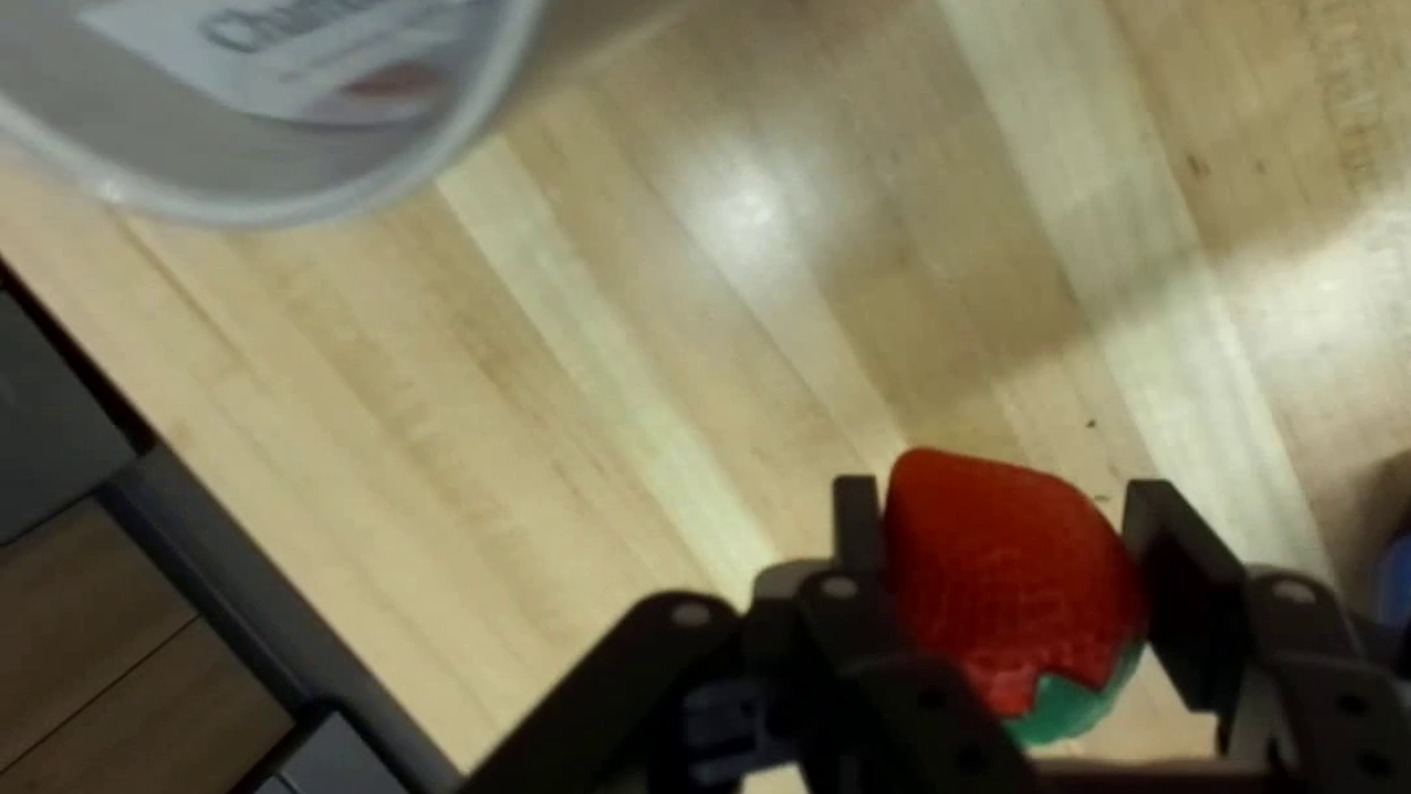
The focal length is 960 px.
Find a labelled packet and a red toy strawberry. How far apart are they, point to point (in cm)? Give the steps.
Labelled packet: at (314, 44), depth ≈ 12.4 cm
Red toy strawberry: at (997, 579), depth ≈ 14.5 cm
Gap in the image plane ≈ 11.7 cm
Depth gap = 14.5 - 12.4 = 2.1 cm
Straight-line distance = √(gap in the image plane² + depth gap²) = √(11.7² + 2.1²) = 11.9 cm
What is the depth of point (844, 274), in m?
0.22
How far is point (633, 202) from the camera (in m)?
0.22
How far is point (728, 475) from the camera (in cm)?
26.0
